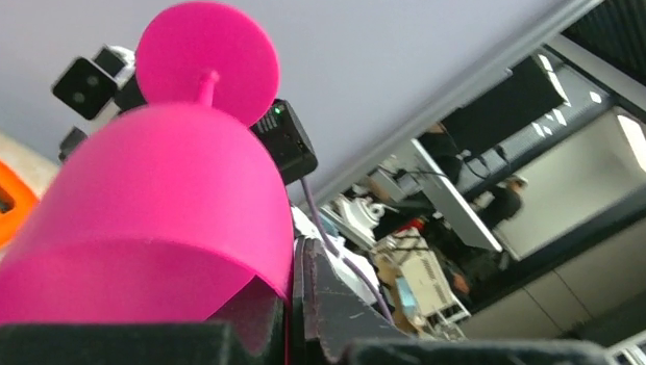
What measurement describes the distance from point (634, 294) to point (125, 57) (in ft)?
14.329

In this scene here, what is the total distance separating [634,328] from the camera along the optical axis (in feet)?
11.929

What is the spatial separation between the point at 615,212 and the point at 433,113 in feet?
12.610

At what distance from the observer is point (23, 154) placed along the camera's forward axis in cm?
63.3

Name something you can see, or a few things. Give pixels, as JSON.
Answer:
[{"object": "glass", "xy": [151, 211]}]

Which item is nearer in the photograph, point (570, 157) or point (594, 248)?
point (594, 248)

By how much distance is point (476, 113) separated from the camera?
0.905 m

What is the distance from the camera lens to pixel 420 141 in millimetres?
1021

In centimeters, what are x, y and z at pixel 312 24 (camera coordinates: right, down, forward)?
(-1.7, -23.7, 67.7)

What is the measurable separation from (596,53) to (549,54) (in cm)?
40.3

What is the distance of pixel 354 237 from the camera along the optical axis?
1.512 meters

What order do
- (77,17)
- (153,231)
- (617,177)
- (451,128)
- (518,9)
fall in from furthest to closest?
(617,177) → (451,128) → (518,9) → (77,17) → (153,231)

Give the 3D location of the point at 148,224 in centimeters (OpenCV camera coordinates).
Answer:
(-3.5, 0.8, 8.9)

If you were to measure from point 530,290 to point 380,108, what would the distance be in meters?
3.840

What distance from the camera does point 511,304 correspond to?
408.1 cm

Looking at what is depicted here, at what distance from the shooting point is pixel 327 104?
762 mm

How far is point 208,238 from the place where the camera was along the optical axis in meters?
0.091

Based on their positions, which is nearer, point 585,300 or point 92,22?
point 92,22
